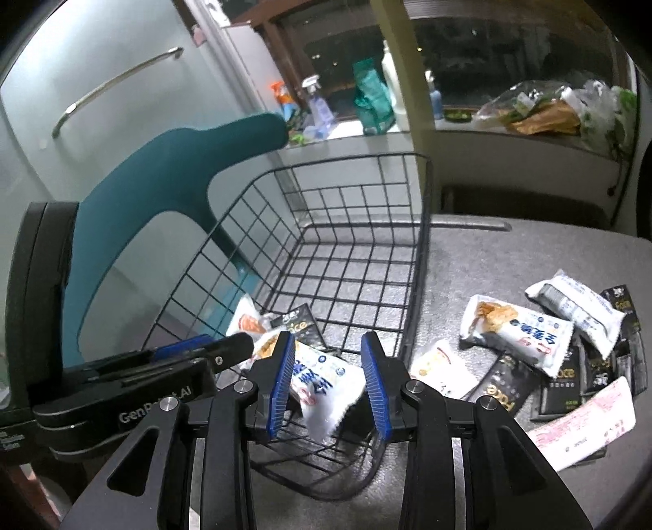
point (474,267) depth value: 248 millimeters.
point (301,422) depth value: 212 millimeters.
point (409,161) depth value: 774 millimeters.
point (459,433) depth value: 61 millimeters.
